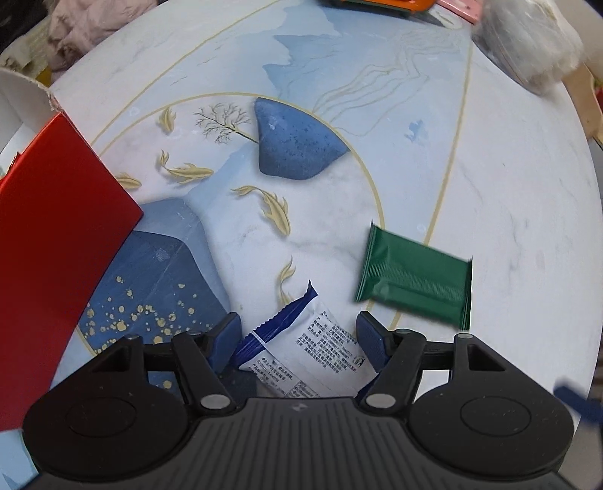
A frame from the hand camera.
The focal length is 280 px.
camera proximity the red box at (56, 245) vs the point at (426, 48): red box at (56, 245)
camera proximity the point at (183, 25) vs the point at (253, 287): point at (253, 287)
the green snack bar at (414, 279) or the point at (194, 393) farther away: green snack bar at (414, 279)
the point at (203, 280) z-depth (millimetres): 171
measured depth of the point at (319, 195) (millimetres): 196
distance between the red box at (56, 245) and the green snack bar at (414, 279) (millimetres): 216
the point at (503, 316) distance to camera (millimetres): 181
